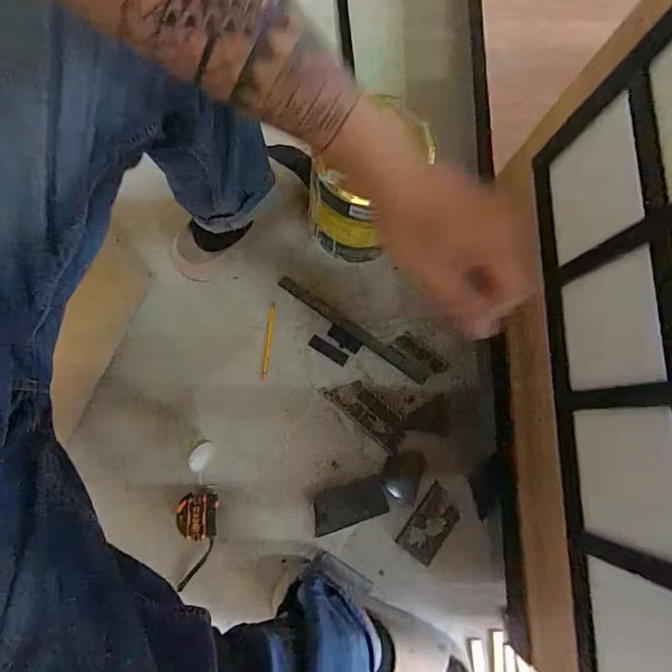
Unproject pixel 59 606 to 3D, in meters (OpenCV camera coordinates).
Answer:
(-0.185, 0.181, 0.286)

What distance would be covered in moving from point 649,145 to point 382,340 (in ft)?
1.379

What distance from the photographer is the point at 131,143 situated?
0.394m

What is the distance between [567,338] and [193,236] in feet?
1.857

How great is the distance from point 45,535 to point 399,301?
1.971 ft

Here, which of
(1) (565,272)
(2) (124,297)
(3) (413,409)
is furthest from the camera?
(3) (413,409)

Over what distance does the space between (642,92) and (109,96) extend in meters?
0.469

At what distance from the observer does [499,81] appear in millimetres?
806

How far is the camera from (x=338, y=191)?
0.599 metres

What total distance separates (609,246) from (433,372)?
13.30 inches

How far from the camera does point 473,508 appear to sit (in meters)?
0.725

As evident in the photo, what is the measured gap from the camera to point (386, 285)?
2.582ft

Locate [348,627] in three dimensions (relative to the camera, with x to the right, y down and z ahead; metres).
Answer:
(0.012, 0.321, 0.506)

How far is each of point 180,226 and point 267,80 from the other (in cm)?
52.2

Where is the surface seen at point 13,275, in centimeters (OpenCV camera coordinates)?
(-28.3, -5.4, 37.5)

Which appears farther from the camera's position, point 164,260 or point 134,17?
point 164,260

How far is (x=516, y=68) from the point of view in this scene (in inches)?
31.45

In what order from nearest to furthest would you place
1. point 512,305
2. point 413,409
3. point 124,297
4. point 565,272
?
1. point 512,305
2. point 565,272
3. point 124,297
4. point 413,409

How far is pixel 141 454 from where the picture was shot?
71.5 cm

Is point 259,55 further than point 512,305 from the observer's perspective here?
No

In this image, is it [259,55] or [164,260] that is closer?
[259,55]

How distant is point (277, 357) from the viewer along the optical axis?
75.4 centimetres

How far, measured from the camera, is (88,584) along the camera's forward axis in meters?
0.308
